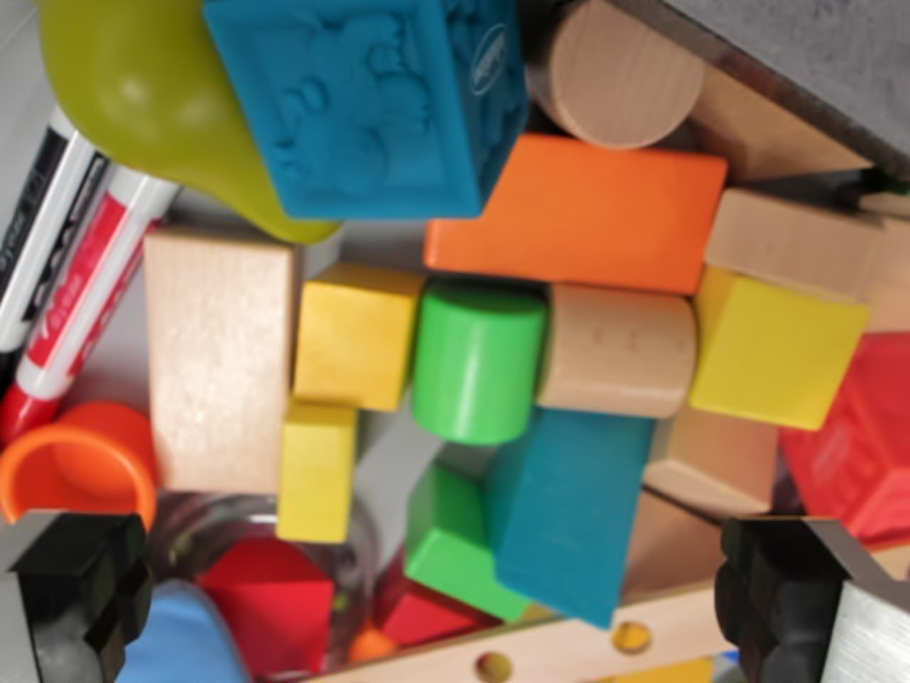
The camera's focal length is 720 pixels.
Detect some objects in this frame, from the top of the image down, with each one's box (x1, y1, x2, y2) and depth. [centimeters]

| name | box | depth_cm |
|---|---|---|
| blue rubber cube | [205, 0, 528, 219] | 16.5 |
| natural wooden block | [528, 0, 705, 148] | 19.3 |
| yellow-green plastic pear | [36, 0, 338, 242] | 17.4 |
| natural wooden block | [691, 68, 872, 182] | 22.0 |
| orange rectangular block | [425, 134, 727, 295] | 22.8 |
| red marker | [0, 168, 179, 443] | 23.6 |
| natural wooden block | [705, 189, 884, 300] | 20.4 |
| natural wooden block | [145, 228, 294, 494] | 23.5 |
| yellow wooden block | [294, 263, 424, 411] | 22.4 |
| yellow wooden block | [690, 268, 869, 430] | 22.5 |
| green wooden cylinder | [412, 280, 547, 445] | 22.4 |
| natural wooden block | [537, 285, 697, 417] | 22.7 |
| red rubber cube | [781, 333, 910, 541] | 23.0 |
| orange plastic cup | [0, 401, 158, 529] | 26.3 |
| yellow wooden block | [276, 401, 357, 544] | 22.5 |
| natural wooden block | [644, 407, 778, 518] | 26.2 |
| blue rectangular block | [485, 410, 654, 628] | 24.7 |
| natural wooden block | [621, 491, 724, 602] | 27.1 |

